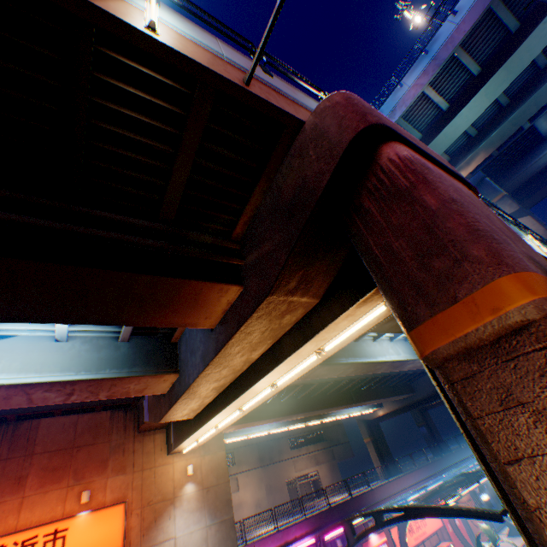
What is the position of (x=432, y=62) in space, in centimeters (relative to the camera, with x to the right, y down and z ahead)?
(1203, -1598, 2075)

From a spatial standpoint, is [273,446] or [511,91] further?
[273,446]

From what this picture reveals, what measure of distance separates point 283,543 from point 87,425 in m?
15.1

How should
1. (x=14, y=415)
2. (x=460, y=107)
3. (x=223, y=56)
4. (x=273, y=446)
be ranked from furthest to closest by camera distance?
1. (x=273, y=446)
2. (x=460, y=107)
3. (x=14, y=415)
4. (x=223, y=56)

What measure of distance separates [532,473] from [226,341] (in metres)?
5.69

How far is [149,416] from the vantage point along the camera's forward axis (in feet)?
42.1

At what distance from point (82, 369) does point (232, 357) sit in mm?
4884

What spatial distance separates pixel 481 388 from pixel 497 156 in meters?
39.3

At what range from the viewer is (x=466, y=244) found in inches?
127

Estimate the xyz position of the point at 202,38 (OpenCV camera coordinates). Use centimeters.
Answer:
(-137, -450, 524)

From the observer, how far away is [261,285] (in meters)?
5.89

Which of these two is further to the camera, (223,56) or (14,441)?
(14,441)

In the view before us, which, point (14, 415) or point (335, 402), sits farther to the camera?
point (335, 402)

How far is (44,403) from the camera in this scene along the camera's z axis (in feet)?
29.9

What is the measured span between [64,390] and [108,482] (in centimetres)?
743

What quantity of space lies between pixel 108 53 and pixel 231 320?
216 inches

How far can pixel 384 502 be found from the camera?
19391mm

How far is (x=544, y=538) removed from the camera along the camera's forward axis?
246 centimetres

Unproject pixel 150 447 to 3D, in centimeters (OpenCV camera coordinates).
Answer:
(-647, 918, 1444)

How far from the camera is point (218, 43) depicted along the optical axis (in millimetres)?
5770

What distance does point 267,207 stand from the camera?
616 centimetres

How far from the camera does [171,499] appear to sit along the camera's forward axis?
44.5ft

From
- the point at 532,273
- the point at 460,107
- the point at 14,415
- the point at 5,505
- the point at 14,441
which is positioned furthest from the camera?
the point at 460,107
